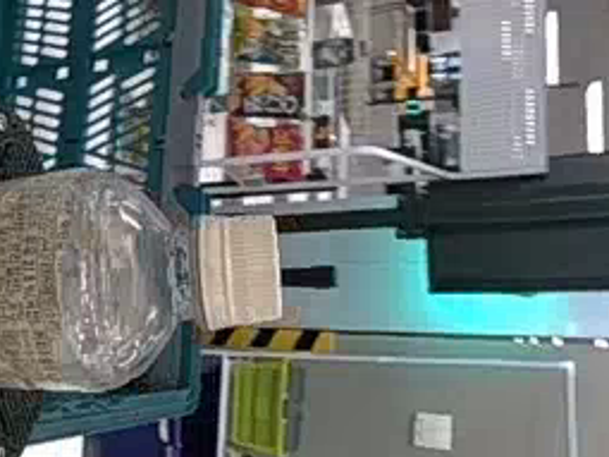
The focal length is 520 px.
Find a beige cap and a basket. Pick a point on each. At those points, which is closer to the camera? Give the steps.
Beige cap: pixel (225, 281), depth ≈ 14.2 cm
Basket: pixel (70, 56), depth ≈ 49.3 cm
Comparison: 14.2 < 49.3
Closer: beige cap
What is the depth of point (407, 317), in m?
2.02
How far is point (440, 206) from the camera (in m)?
1.25
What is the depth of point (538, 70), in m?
1.27
